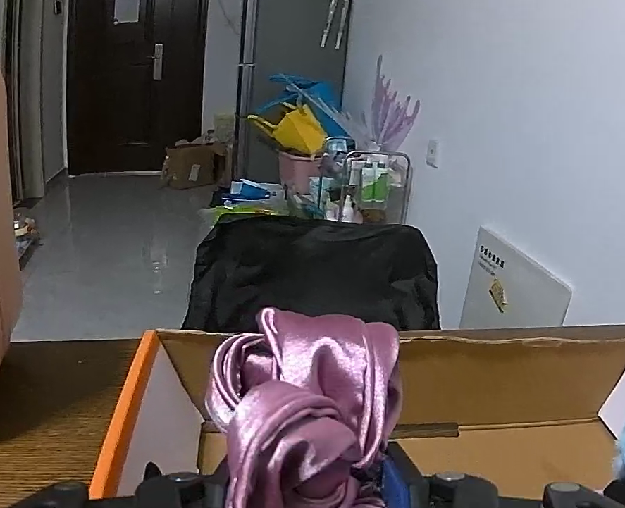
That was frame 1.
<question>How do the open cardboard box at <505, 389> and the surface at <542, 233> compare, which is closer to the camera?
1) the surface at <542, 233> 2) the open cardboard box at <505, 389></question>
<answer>2</answer>
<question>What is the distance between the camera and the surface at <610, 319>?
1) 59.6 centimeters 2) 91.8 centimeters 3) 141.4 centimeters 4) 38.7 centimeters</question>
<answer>2</answer>
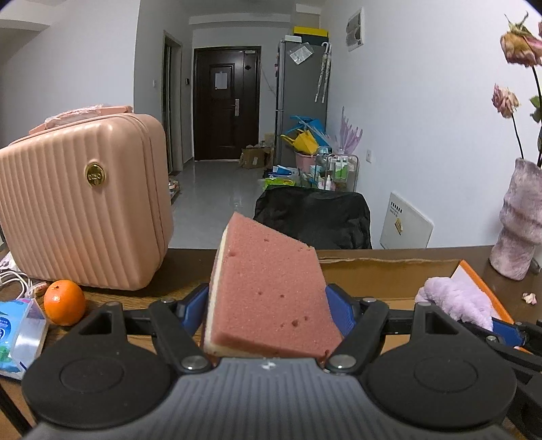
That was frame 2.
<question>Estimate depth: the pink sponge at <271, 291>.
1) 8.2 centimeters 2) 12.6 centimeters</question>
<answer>2</answer>
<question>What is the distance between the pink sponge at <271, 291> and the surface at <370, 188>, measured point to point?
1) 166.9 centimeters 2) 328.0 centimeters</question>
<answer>1</answer>
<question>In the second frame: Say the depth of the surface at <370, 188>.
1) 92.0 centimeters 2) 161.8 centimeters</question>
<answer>2</answer>
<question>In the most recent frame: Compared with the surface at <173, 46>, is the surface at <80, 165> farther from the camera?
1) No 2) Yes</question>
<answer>1</answer>
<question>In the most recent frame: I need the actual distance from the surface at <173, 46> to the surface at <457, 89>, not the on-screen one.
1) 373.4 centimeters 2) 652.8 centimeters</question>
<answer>1</answer>
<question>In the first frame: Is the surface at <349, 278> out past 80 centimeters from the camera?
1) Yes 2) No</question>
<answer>1</answer>
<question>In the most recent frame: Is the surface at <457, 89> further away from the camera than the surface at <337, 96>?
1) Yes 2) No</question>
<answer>2</answer>
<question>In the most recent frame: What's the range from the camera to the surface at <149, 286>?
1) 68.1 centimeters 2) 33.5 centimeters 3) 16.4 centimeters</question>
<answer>2</answer>
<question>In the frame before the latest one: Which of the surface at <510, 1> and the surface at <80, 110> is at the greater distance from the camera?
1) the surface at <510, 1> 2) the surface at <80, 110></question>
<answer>2</answer>
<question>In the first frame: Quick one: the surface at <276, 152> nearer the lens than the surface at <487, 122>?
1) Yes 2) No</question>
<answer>2</answer>
